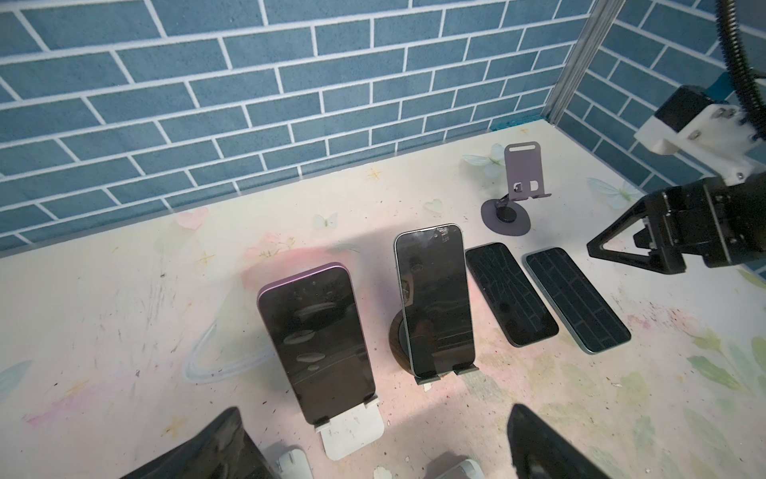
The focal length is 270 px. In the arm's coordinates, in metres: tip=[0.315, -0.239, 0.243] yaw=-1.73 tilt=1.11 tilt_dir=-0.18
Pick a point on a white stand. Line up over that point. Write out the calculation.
White stand: pixel (356, 431)
Spot straight below the gripper: (366, 449)
Error right in the picture ~ -0.010 m
Error up in the picture ~ 0.015 m
Picture right, in the arm's axes = (cos(yaw), sin(yaw)) = (cos(-1.73), sin(-1.73)) = (-0.159, -0.987)
Picture up, in the arm's axes = (-sin(yaw), cos(yaw)) = (0.987, -0.159)
Move = error right * picture right + error up * picture up = -0.010 * (-0.159, -0.987) + 0.015 * (0.987, -0.159) = (0.016, 0.007) m
New position = tip + move = (0.315, -0.239) + (0.016, 0.007) = (0.331, -0.232) m
Distance to move = sqrt(0.016**2 + 0.007**2) = 0.017 m
Lined up already (within 0.02 m)? 0.017 < 0.02, so yes
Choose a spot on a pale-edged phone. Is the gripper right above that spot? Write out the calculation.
Pale-edged phone: pixel (435, 302)
Spot straight below the gripper: (366, 449)
Error right in the picture ~ 0.067 m
Error up in the picture ~ 0.111 m
Picture right, in the arm's axes = (cos(yaw), sin(yaw)) = (cos(-1.73), sin(-1.73)) = (-0.159, -0.987)
Picture up, in the arm's axes = (-sin(yaw), cos(yaw)) = (0.987, -0.159)
Move = error right * picture right + error up * picture up = 0.067 * (-0.159, -0.987) + 0.111 * (0.987, -0.159) = (0.099, -0.084) m
New position = tip + move = (0.315, -0.239) + (0.099, -0.084) = (0.414, -0.323) m
Distance to move = sqrt(0.099**2 + (-0.084)**2) = 0.130 m
Lined up (within 0.02 m)? 0.130 >= 0.02, so no
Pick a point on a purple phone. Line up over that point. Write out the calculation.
Purple phone: pixel (317, 344)
Spot straight below the gripper: (366, 449)
Error right in the picture ~ -0.042 m
Error up in the picture ~ 0.061 m
Picture right, in the arm's axes = (cos(yaw), sin(yaw)) = (cos(-1.73), sin(-1.73)) = (-0.159, -0.987)
Picture up, in the arm's axes = (-sin(yaw), cos(yaw)) = (0.987, -0.159)
Move = error right * picture right + error up * picture up = -0.042 * (-0.159, -0.987) + 0.061 * (0.987, -0.159) = (0.067, 0.032) m
New position = tip + move = (0.315, -0.239) + (0.067, 0.032) = (0.382, -0.207) m
Distance to move = sqrt(0.067**2 + 0.032**2) = 0.074 m
Lined up already (within 0.02 m)? 0.074 >= 0.02, so no
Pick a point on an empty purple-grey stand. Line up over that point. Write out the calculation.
Empty purple-grey stand: pixel (520, 174)
Spot straight below the gripper: (366, 449)
Error right in the picture ~ 0.226 m
Error up in the picture ~ 0.319 m
Picture right, in the arm's axes = (cos(yaw), sin(yaw)) = (cos(-1.73), sin(-1.73)) = (-0.159, -0.987)
Picture up, in the arm's axes = (-sin(yaw), cos(yaw)) = (0.987, -0.159)
Move = error right * picture right + error up * picture up = 0.226 * (-0.159, -0.987) + 0.319 * (0.987, -0.159) = (0.279, -0.274) m
New position = tip + move = (0.315, -0.239) + (0.279, -0.274) = (0.594, -0.513) m
Distance to move = sqrt(0.279**2 + (-0.274)**2) = 0.391 m
Lined up already (within 0.02 m)? 0.391 >= 0.02, so no
